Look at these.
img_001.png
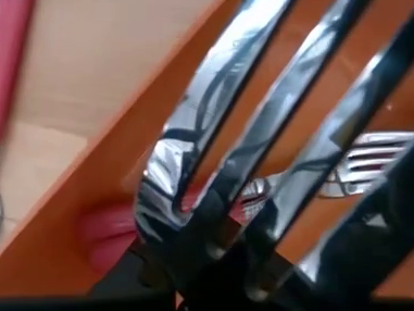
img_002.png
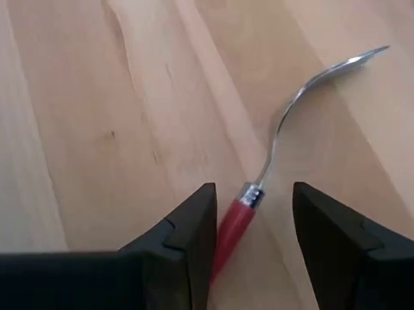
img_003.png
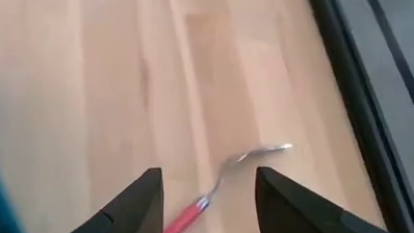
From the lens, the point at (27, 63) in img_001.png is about 0.194 metres away.
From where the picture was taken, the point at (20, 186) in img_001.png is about 0.216 metres away.
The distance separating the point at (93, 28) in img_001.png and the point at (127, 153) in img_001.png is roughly 0.071 metres.
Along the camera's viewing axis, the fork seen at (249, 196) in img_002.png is 0.114 metres out.
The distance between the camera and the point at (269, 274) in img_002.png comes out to 0.112 metres.
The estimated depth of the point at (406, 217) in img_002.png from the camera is 0.116 metres.
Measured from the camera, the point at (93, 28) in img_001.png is 0.187 metres away.
